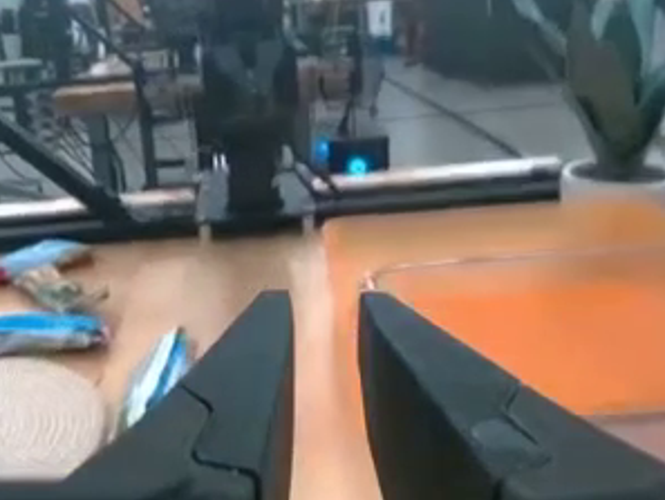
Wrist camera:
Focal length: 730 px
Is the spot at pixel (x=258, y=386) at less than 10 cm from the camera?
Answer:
Yes
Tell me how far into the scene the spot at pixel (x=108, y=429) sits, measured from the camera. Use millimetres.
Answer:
~427 mm
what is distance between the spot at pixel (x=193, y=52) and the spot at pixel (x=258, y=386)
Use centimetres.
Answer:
~53.9 cm
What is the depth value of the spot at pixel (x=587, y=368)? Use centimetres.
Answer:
~43.5 cm
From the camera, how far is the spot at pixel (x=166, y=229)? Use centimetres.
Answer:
~73.5 cm
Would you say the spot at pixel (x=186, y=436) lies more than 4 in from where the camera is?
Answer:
No
